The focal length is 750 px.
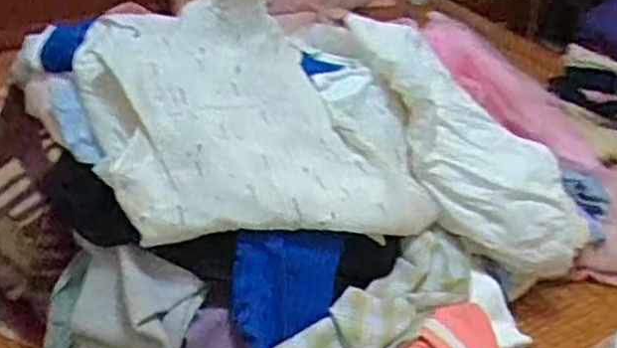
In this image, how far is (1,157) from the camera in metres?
1.18

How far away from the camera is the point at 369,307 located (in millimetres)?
1057

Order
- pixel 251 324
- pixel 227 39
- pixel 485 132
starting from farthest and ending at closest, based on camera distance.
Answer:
pixel 485 132 → pixel 227 39 → pixel 251 324

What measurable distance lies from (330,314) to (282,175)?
0.21 m

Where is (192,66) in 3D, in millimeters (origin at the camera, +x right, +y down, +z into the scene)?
(-169, -157, 1090)

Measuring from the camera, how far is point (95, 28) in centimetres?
122.0

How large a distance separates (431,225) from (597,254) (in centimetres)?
36.3

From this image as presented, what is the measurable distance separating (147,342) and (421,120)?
22.38 inches

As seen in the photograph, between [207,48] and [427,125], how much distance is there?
388 millimetres

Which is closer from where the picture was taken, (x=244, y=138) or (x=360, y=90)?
(x=244, y=138)

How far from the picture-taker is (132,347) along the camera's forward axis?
1.02 m

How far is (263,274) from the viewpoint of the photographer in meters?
1.03

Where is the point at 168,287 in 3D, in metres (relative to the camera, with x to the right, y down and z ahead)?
(-0.195, 0.158, 1.026)

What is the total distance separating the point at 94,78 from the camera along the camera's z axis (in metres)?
1.10

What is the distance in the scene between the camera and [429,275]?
3.680ft

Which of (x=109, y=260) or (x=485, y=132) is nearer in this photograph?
(x=109, y=260)

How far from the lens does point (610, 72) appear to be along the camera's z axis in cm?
176.0

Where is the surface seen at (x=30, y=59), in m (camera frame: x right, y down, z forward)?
(-0.427, -0.176, 1.144)

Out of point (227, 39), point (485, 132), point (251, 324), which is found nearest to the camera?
point (251, 324)

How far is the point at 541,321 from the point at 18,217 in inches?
34.26

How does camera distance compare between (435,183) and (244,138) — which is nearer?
(244,138)

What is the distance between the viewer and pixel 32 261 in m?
1.14

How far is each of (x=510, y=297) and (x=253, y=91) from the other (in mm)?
559
